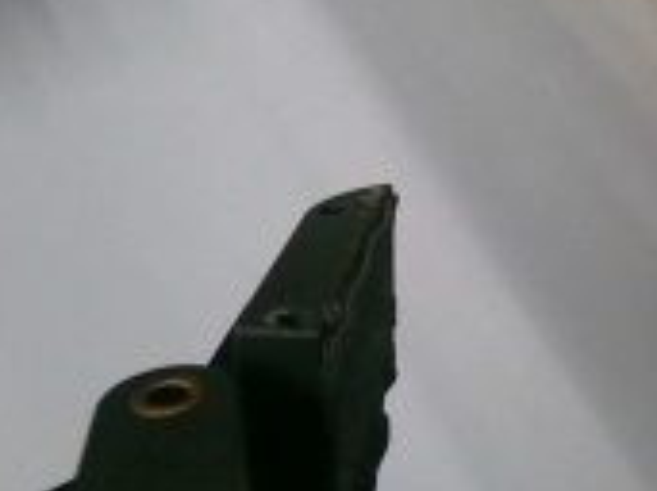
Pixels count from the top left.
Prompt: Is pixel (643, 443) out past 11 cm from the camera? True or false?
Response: True.

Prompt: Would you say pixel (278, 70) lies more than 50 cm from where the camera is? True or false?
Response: False.

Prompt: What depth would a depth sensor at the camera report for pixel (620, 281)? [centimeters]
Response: 26.2 cm.

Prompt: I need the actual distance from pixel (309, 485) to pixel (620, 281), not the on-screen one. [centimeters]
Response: 20.8 cm.

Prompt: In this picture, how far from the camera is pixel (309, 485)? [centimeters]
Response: 7.7 cm.

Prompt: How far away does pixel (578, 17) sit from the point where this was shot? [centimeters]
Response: 30.8 cm.

